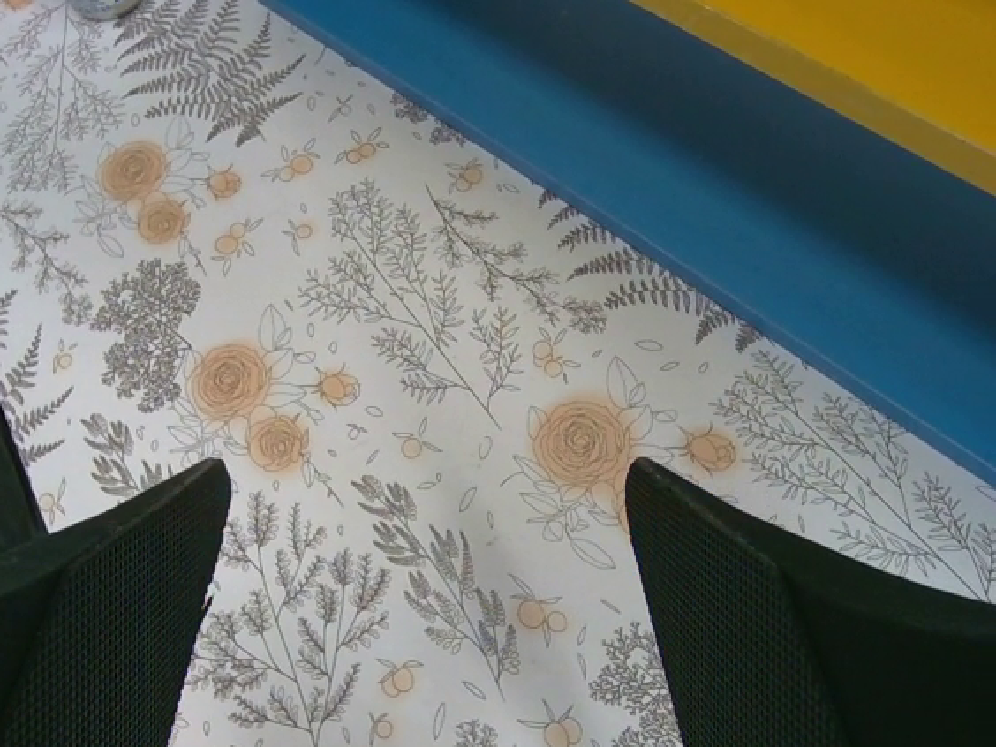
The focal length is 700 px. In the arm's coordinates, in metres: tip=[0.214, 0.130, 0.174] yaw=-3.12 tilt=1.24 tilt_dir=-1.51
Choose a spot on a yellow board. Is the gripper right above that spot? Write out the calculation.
Yellow board: at (855, 25)
Where the gripper would land: (466, 564)
Error right in the image ≈ 0.122 m
Error up in the image ≈ 0.134 m
Image right, in the arm's axes = (cos(yaw), sin(yaw)) = (cos(-3.12), sin(-3.12)) = (-1.000, -0.022)
Image up, in the arm's axes = (-sin(yaw), cos(yaw)) = (0.022, -1.000)
Move = error right × image right + error up × image up = 0.122 × (-1.000, -0.022) + 0.134 × (0.022, -1.000) = (-0.119, -0.137) m
New position = tip + move = (0.214, 0.130) + (-0.119, -0.137) = (0.095, -0.007) m
Length of the move = √((-0.119)² + (-0.137)²) = 0.181 m
Lined up (within 0.02 m)? 0.181 ≥ 0.02, so no
